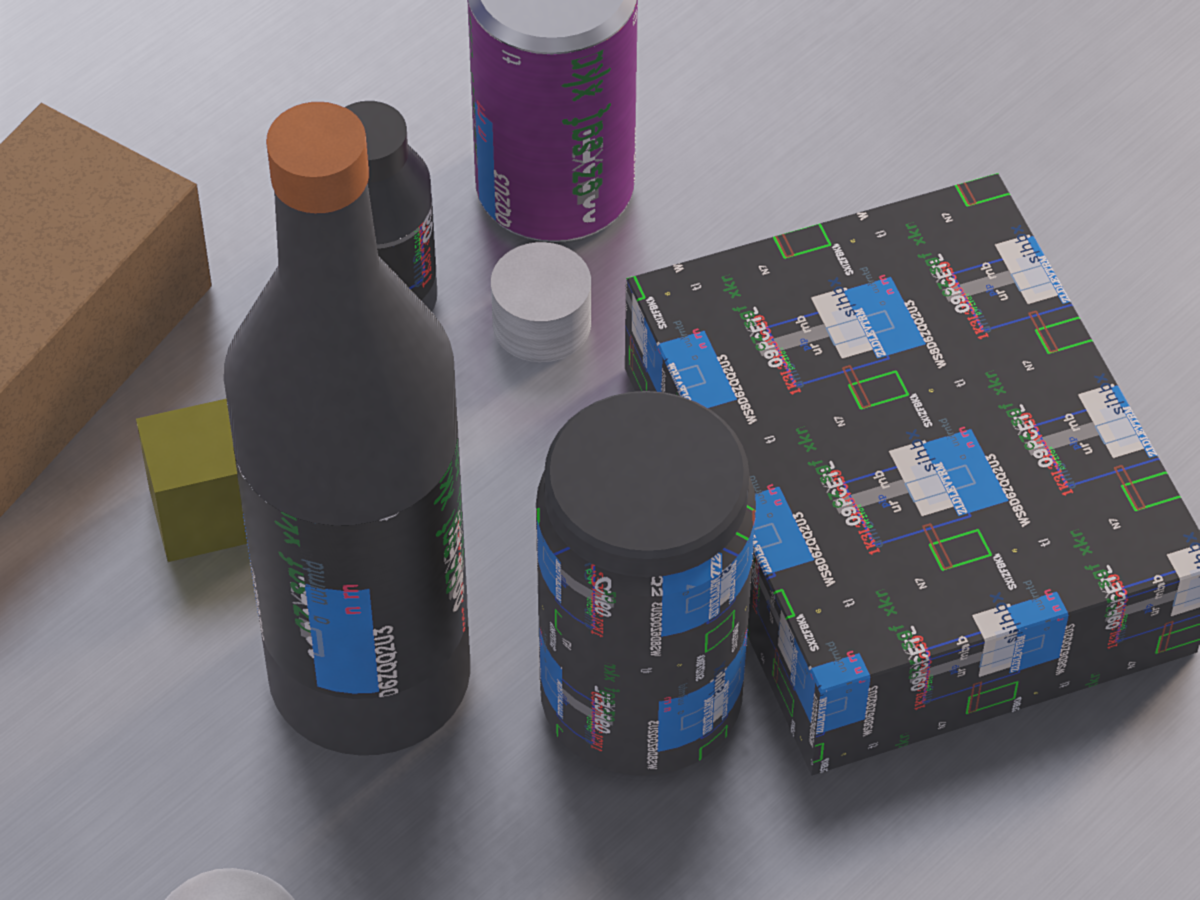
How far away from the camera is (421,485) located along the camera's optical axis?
1.115 meters

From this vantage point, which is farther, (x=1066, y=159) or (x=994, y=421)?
(x=1066, y=159)

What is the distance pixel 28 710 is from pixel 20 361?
5.13 inches

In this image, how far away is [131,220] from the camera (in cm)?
129.9

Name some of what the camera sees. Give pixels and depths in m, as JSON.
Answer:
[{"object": "jar", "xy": [644, 581], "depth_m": 1.127}, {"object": "cylinder", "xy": [541, 302], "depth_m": 1.326}]

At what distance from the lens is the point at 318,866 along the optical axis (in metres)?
1.210

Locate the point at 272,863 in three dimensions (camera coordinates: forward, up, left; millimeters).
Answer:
(1211, -149, 118)

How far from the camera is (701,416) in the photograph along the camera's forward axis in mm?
1147

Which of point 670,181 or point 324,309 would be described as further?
point 670,181

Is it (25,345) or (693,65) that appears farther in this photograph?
(693,65)

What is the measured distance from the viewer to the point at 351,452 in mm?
1084

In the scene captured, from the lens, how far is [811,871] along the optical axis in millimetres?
1209

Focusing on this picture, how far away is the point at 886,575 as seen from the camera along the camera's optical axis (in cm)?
121.2

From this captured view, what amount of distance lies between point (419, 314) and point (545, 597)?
131mm

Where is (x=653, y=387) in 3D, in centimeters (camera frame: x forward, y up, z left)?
(130.0, 2.4, -2.1)

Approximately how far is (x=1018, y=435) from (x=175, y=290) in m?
0.341

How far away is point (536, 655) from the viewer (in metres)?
1.262

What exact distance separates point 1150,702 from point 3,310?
455mm
